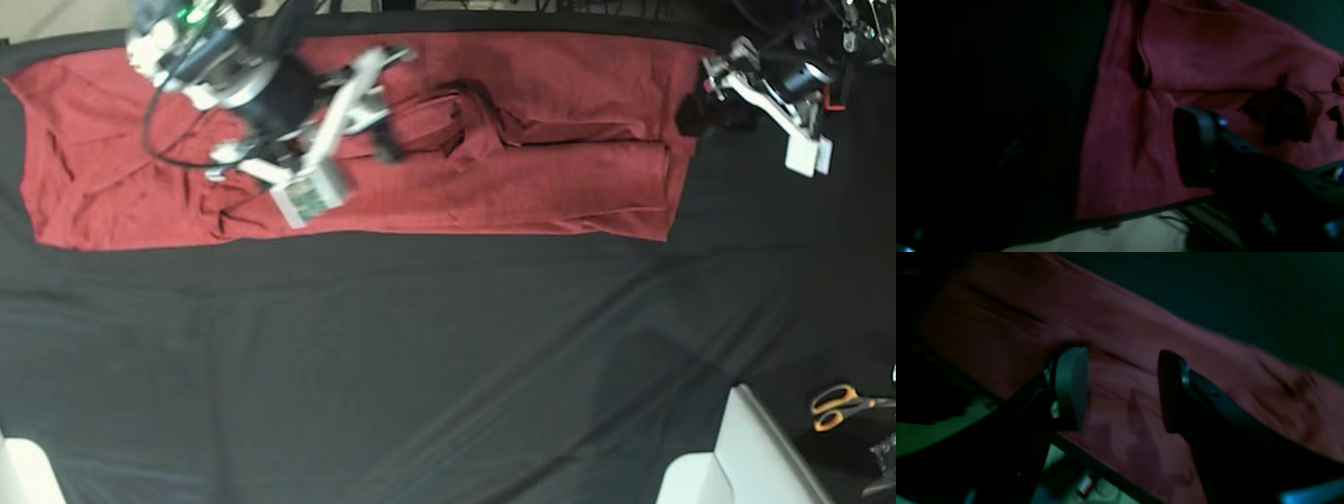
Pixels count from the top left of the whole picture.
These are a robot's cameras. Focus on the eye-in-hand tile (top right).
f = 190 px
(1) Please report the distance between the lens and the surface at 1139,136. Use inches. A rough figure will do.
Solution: 6 inches.
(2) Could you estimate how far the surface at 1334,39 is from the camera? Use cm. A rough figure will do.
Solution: 31 centimeters.
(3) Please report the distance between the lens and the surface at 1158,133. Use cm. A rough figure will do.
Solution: 16 centimeters.
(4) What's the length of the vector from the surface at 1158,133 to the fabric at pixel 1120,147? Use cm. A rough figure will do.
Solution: 3 centimeters.
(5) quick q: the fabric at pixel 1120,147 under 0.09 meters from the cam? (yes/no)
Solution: No.
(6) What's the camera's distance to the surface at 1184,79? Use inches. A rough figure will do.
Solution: 7 inches.
